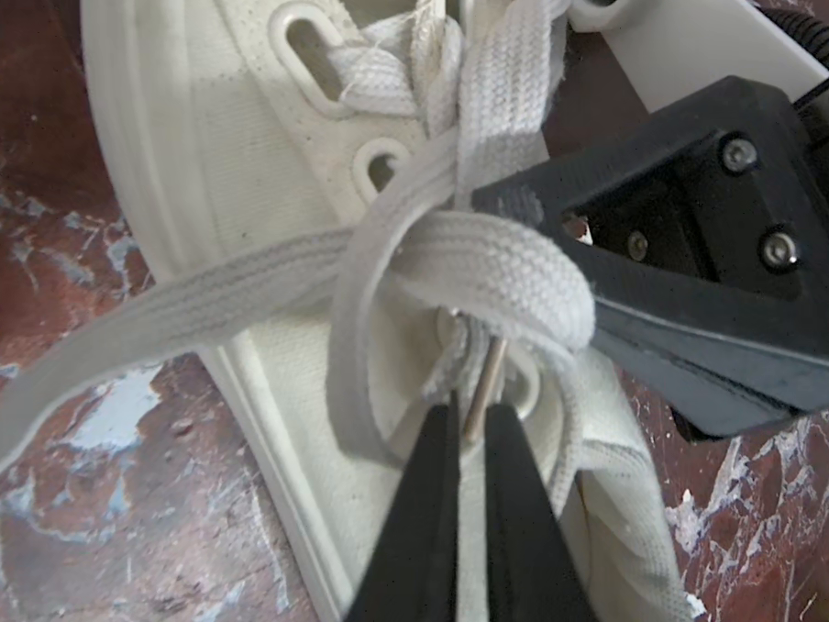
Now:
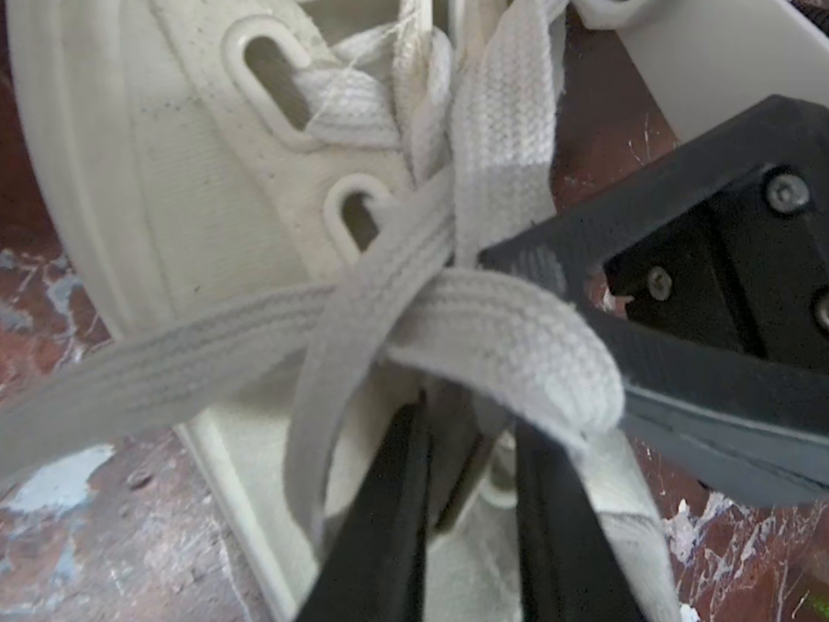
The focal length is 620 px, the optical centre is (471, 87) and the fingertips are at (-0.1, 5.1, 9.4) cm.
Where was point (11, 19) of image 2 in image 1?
[84, 9]
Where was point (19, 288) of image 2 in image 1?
[83, 246]
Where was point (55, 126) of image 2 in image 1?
[125, 94]
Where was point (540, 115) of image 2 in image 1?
[536, 86]
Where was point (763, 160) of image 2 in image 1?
[718, 127]
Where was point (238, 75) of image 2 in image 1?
[282, 52]
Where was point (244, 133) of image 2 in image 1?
[285, 101]
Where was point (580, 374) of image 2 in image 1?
[557, 294]
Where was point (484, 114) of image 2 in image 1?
[489, 79]
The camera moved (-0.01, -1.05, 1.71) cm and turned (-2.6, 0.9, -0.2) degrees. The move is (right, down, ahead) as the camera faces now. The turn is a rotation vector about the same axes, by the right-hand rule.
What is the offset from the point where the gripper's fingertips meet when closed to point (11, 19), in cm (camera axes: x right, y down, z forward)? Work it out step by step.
Match in image 1: (84, 9)
Lens distortion: small
Without the rotation = (84, 9) rotated by (2.6, -0.9, 0.2) degrees = (68, -22)
Disparity in x = 68 − 11 = 57 px
Pixels from centre = 68 − 471 = -403 px
Depth = (focal length × move right − pixels from centre × move ahead) / disparity = (620 × (-0.01) − (-403) × 1.71) / 57 = (-6.2 − (-689.13)) / 57 = 682.93 / 57 = 12.0 cm
Right of the camera = (x − centre x) × depth / focal length = (11 − 471) × 12.0 / 620 = -8.9 cm
Down from the camera = (y − centre y) × depth / focal length = (19 − 87) × 12.0 / 620 = -1.3 cm
Offset = (right, down, depth) − fingertips = (-8.9, -1.3, 12.0) − (-0.1, 5.1, 9.4) = (-8.8, -6.4, 2.6) cm
Is that point where the fingertips would close? no
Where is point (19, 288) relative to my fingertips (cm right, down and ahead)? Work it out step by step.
Match in image 1: (83, 246)
Lens distortion: small
Without the rotation = (83, 246) rotated by (2.6, -0.9, 0.2) degrees = (73, 216)
Disparity in y = 216 − 288 = -72 px
Pixels from centre = 216 − 87 = 129 px
Depth = (focal length × move down − pixels from centre × move ahead) / disparity = (620 × (-1.05) − 129 × 1.71) / (-72) = (-651 − 220.59) / (-72) = -871.59 / (-72) = 12.1 cm
Right of the camera ≈ -8.9 cm
Down from the camera ≈ 3.7 cm
Offset = (right, down, depth) − fingertips = (-8.9, 3.7, 12.1) − (-0.1, 5.1, 9.4) = (-8.8, -1.4, 2.7) cm
Is that point where the fingertips would close? no
